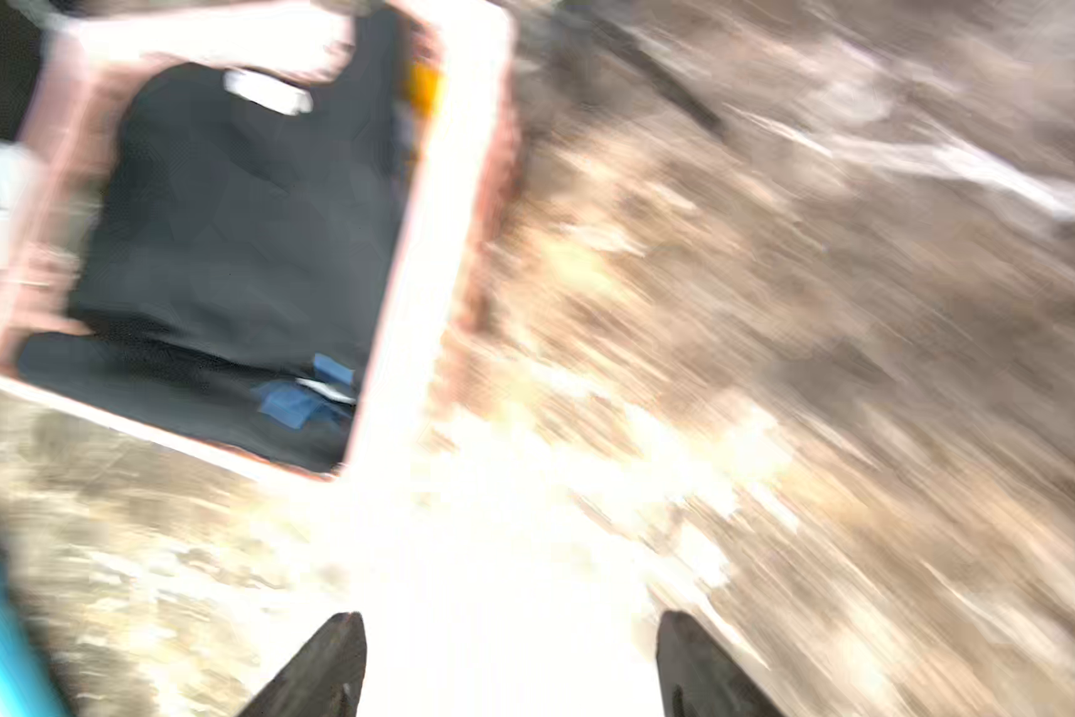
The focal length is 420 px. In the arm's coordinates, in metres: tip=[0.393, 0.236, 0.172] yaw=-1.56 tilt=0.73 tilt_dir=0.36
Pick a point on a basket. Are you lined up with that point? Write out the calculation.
Basket: at (430, 261)
Where the gripper would land if lowered straight down: (587, 542)
Error right in the picture ~ -0.057 m
Error up in the picture ~ 0.124 m
Picture right, in the arm's axes = (cos(yaw), sin(yaw)) = (cos(-1.56), sin(-1.56)) = (0.011, -1.000)
Picture up, in the arm's axes = (-sin(yaw), cos(yaw)) = (1.000, 0.011)
Move = error right * picture right + error up * picture up = -0.057 * (0.011, -1.000) + 0.124 * (1.000, 0.011) = (0.123, 0.058) m
New position = tip + move = (0.393, 0.236) + (0.123, 0.058) = (0.516, 0.294) m
Length of the move = sqrt(0.123**2 + 0.058**2) = 0.136 m
Lined up (within 0.02 m)? 0.136 >= 0.02, so no
